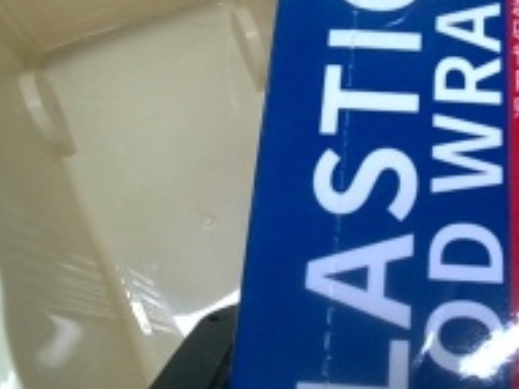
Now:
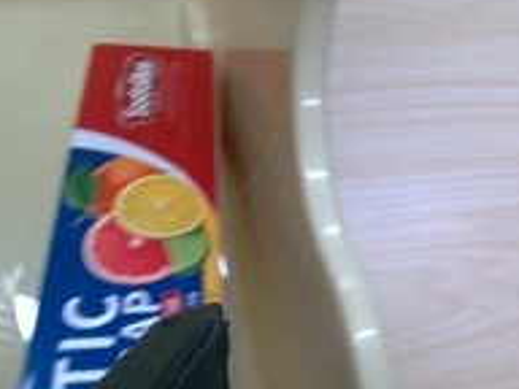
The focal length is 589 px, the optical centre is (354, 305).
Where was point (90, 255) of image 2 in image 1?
moved
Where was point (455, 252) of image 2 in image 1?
hidden
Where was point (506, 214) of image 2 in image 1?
out of view
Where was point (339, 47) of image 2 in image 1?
hidden
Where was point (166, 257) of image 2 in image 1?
moved
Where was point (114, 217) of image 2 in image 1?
moved
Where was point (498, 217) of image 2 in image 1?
out of view
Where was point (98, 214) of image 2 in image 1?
moved
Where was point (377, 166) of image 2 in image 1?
hidden
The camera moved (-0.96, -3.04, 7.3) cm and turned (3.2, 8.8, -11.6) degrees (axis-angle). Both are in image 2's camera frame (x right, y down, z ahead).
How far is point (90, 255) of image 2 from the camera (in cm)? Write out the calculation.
In image 1: it moved, so can't triangulate
Depth: about 18.1 cm
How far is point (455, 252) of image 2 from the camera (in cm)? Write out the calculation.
In image 1: hidden, so can't triangulate
Depth: about 34.2 cm
